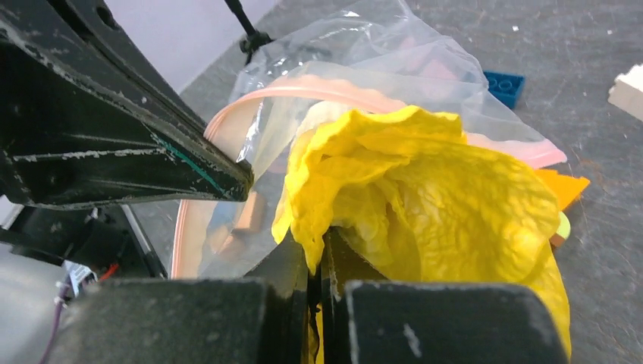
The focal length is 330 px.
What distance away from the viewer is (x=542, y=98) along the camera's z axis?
1.202ft

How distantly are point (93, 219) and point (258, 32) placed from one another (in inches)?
14.27

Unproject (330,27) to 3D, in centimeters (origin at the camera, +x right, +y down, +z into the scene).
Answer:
(1.9, -27.1, 56.9)

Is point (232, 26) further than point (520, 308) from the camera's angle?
Yes

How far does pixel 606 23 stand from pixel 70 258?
0.72 meters

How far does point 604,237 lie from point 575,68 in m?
0.20

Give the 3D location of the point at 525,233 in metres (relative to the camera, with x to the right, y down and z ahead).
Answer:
(0.075, 0.018, 0.119)

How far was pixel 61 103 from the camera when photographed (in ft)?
0.36

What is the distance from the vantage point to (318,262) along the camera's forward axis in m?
0.09

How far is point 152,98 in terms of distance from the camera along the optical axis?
11.8cm

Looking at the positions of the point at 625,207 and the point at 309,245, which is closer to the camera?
the point at 309,245

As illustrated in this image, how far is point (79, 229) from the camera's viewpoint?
40.7 centimetres

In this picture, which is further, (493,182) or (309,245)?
(493,182)

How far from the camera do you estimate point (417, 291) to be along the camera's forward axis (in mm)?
34

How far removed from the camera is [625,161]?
305mm

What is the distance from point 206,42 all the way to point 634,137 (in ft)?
2.41

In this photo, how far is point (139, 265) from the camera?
0.45m

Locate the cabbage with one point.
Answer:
(440, 197)
